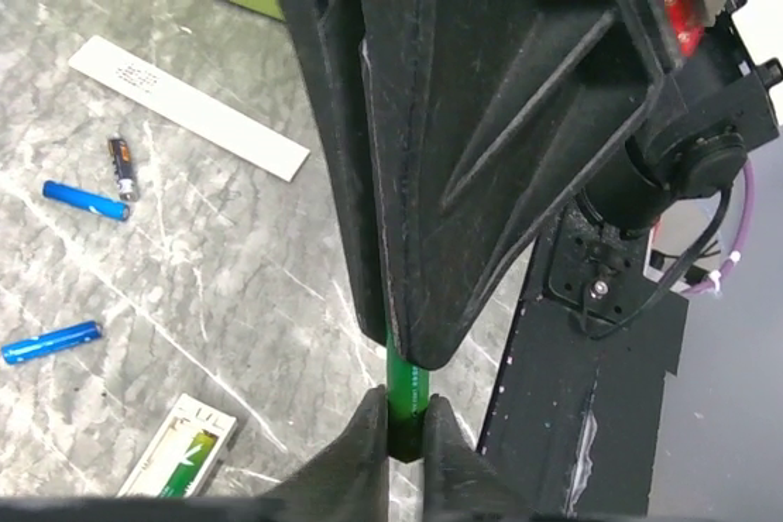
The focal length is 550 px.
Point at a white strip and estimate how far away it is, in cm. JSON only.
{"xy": [105, 62], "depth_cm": 34.6}
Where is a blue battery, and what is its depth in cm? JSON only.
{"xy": [79, 198], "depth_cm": 30.8}
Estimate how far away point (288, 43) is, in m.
0.397
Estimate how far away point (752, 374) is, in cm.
41.3
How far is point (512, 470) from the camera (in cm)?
33.4
